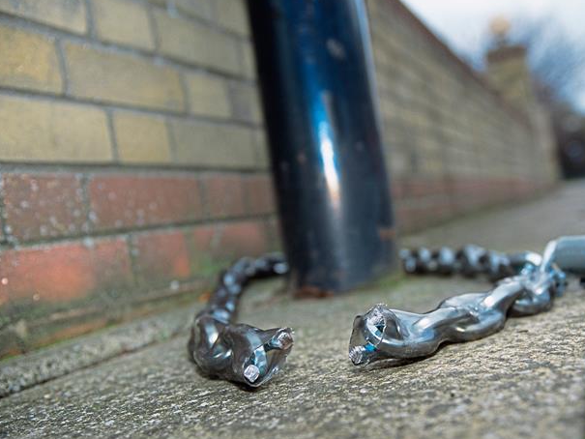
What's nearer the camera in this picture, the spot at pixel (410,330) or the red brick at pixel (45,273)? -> spot at pixel (410,330)
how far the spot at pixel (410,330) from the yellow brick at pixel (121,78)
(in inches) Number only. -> 16.1
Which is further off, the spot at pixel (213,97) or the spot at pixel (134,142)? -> spot at pixel (213,97)
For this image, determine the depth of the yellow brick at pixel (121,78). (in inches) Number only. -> 25.8
